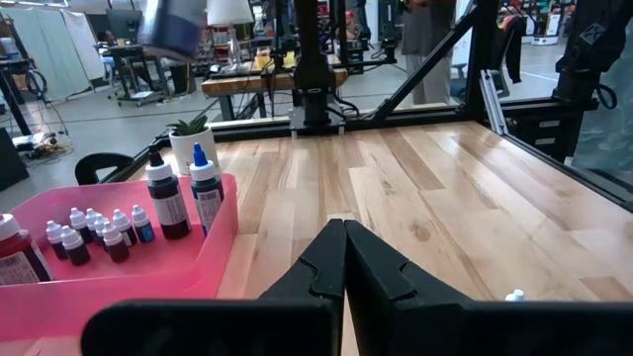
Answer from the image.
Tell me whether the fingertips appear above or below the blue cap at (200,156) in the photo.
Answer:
below
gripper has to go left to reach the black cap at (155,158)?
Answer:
yep
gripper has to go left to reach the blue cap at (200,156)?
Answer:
yep
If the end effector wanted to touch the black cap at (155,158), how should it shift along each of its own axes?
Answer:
20.7 cm to the left; 5.0 cm down; 27.2 cm forward
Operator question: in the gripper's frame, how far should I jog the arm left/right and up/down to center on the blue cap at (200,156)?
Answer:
14.9 cm to the left; 4.5 cm down
